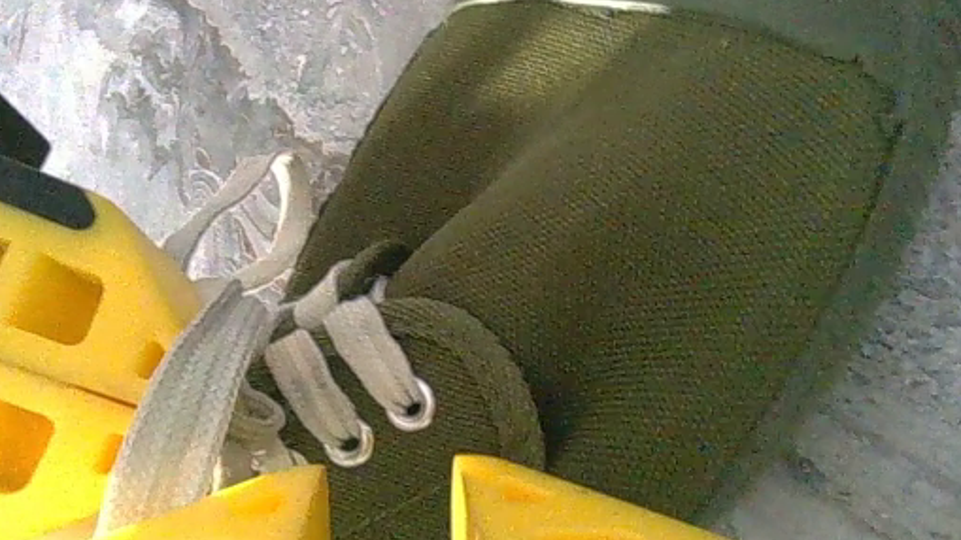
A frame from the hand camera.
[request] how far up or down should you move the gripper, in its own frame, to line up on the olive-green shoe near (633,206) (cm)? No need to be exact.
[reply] 3 up
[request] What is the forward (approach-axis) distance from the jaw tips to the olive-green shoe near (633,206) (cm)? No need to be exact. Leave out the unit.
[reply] 2
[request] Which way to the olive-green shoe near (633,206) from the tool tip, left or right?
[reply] right
